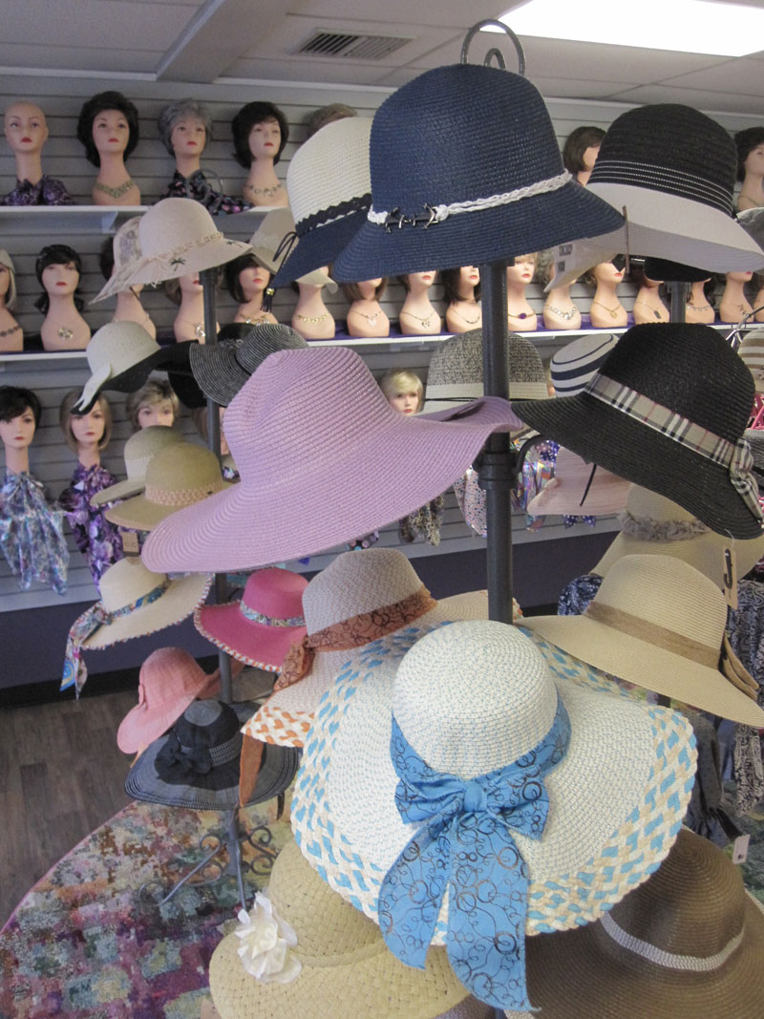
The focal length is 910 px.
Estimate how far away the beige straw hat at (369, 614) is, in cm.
136.7
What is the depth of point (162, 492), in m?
2.23
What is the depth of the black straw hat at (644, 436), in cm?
116.2
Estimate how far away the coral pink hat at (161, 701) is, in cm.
224.4
